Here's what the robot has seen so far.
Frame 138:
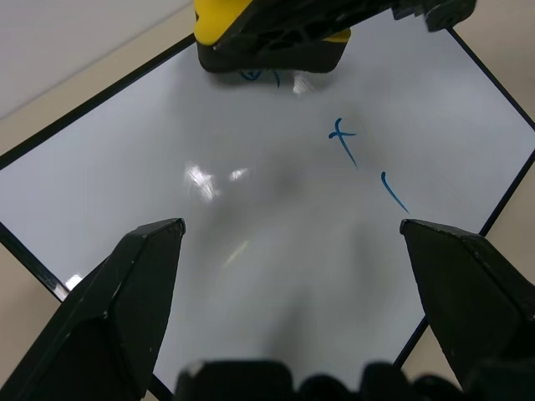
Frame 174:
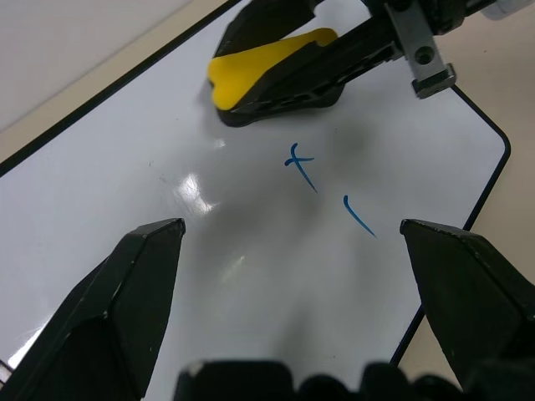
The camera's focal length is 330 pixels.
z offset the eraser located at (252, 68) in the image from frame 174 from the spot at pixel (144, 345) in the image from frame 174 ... 9 cm
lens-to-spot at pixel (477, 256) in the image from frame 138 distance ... 7 cm
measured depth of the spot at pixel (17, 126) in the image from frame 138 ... 19 cm
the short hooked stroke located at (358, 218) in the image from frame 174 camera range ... 19 cm
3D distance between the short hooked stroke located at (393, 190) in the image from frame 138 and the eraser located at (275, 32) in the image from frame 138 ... 13 cm
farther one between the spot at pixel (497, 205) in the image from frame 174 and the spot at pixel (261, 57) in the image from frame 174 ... The spot at pixel (497, 205) in the image from frame 174
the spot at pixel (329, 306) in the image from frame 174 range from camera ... 18 cm
